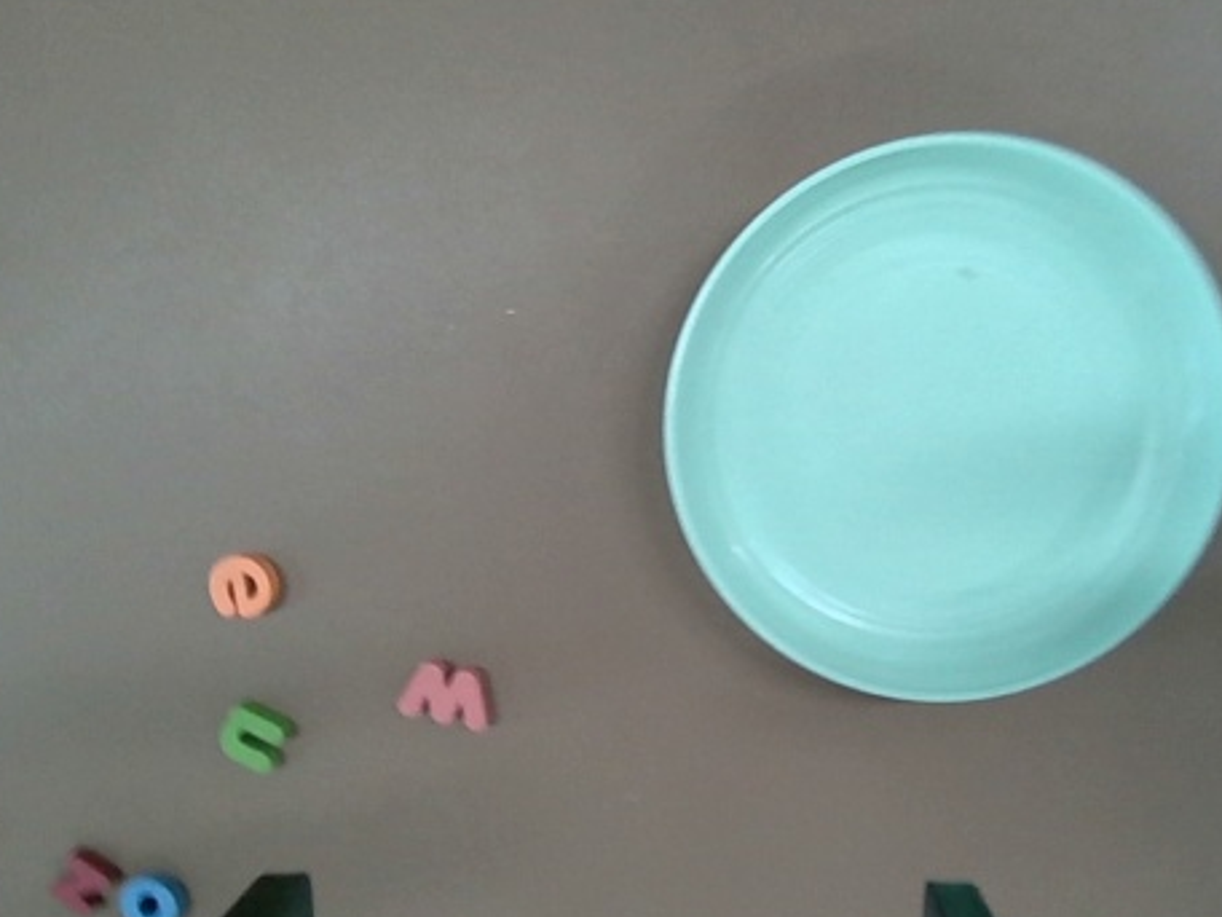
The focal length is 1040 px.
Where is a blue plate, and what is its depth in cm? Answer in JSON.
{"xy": [952, 395], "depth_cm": 37.8}
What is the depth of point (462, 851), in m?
0.435
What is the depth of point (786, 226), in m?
0.357
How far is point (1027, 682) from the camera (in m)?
0.380
